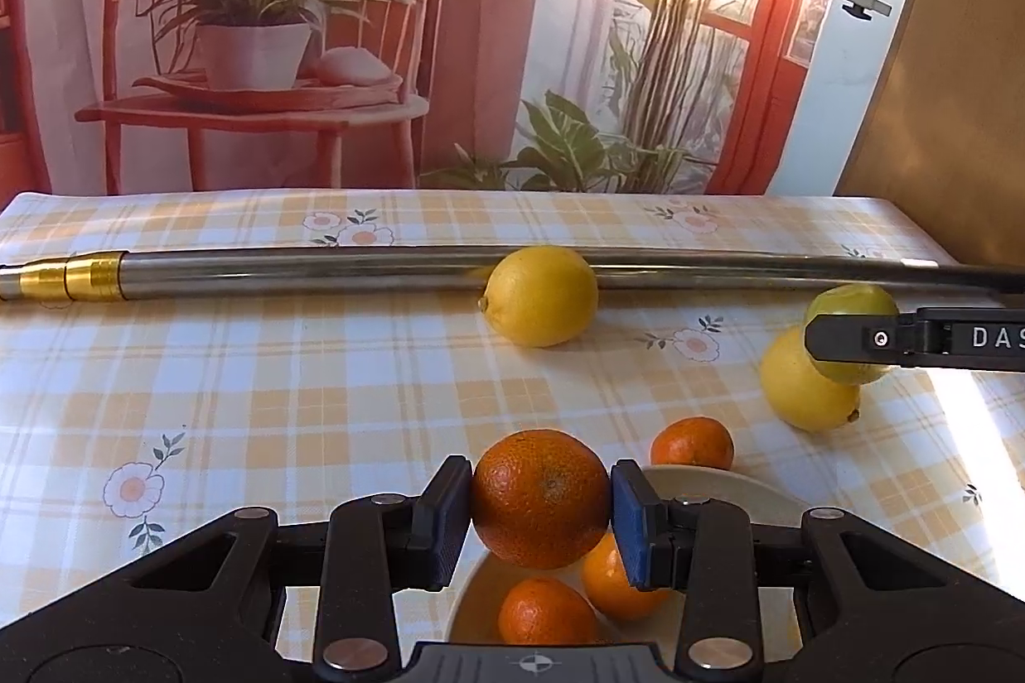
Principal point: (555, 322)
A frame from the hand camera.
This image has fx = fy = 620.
Operator: Determine the vector, in centimetres, from the camera's origin to the large lemon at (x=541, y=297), with components along x right, y down, z forward.
Robot: (0.2, -1.3, 32.2)
